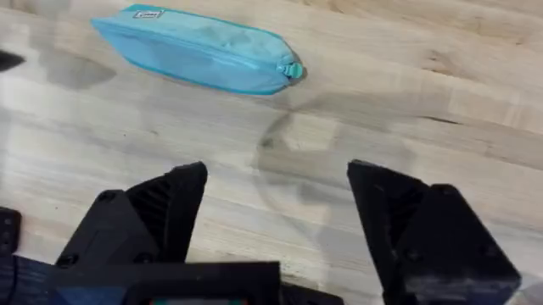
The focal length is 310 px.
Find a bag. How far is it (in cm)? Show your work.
Position in the image: (199, 58)
Endpoints: (92, 24), (302, 74)
Apparent size = √((302 − 92)² + (74 − 24)²) = 216 px
Physical size ≈ 24.6 cm
Depth = focal length × physical size ÷ apparent size = 310 × 24.6 ÷ 216 = 35.3 cm
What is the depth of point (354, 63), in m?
0.406
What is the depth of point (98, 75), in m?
0.433
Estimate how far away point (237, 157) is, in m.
0.433
